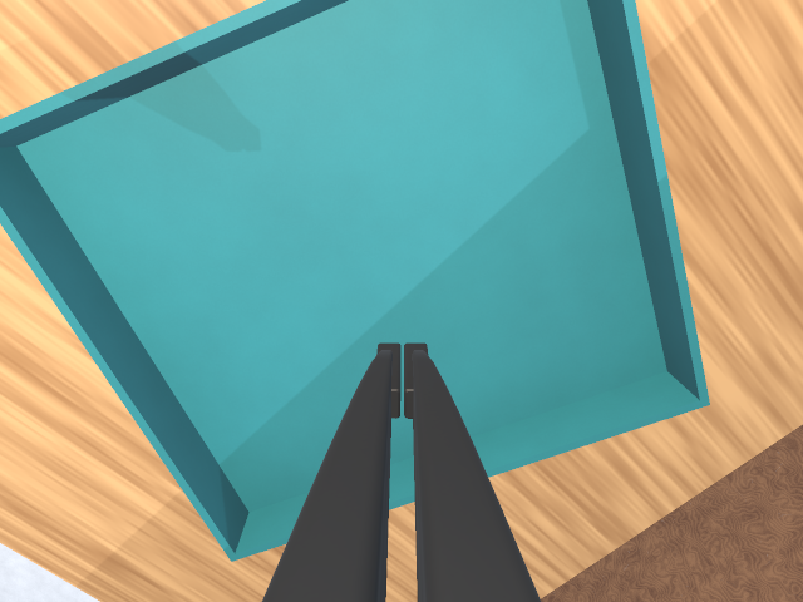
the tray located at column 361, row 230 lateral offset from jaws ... 0.02m left.
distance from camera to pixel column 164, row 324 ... 0.23m.
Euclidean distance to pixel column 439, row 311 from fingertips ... 0.09m.
